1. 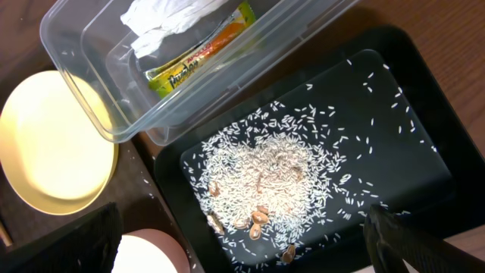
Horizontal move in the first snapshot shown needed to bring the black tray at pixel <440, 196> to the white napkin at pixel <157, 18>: left.
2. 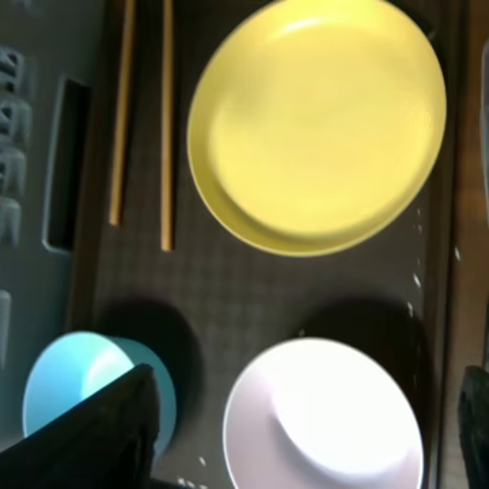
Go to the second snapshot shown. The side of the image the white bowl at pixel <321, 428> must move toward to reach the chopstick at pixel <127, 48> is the left.
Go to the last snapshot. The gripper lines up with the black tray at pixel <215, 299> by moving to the left.
